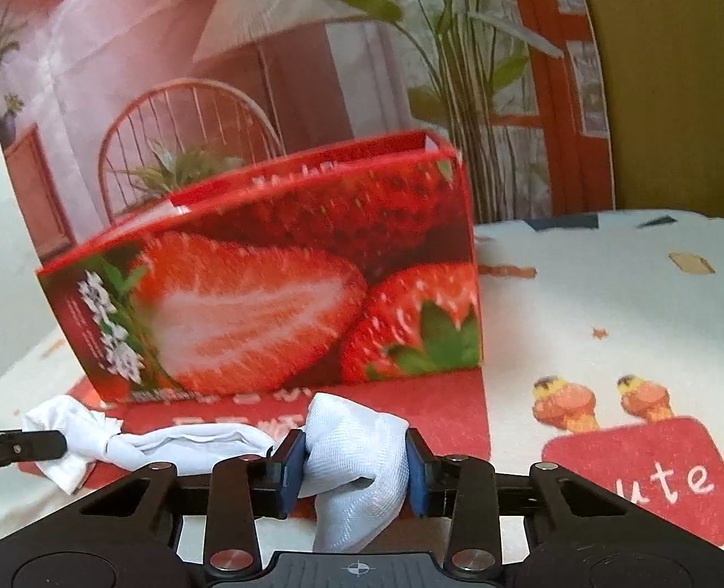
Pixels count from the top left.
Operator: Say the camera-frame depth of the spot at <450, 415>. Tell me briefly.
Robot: Approximately 22.3 cm.
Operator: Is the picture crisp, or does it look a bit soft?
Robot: It looks a bit soft and grainy, though the main objects are still easy to make out.
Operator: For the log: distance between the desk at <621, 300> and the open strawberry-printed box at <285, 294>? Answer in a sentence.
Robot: I get 25.8 cm.
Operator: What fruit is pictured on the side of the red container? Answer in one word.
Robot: Strawberry
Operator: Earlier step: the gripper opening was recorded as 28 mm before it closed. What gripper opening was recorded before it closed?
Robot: 28 mm
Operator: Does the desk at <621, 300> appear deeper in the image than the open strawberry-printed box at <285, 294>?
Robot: Yes.
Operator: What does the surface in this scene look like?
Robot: It is a pale surface decorated with red patches and small cartoon-like prints.
